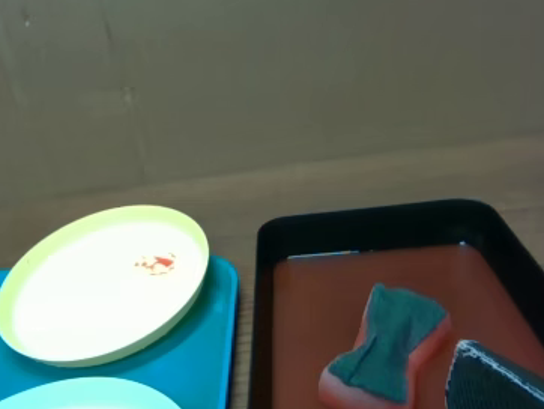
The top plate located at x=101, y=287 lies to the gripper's left.
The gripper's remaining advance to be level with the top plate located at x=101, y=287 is 28.5 cm.
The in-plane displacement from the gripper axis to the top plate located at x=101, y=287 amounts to 10.0 cm to the left and 19.0 cm down.
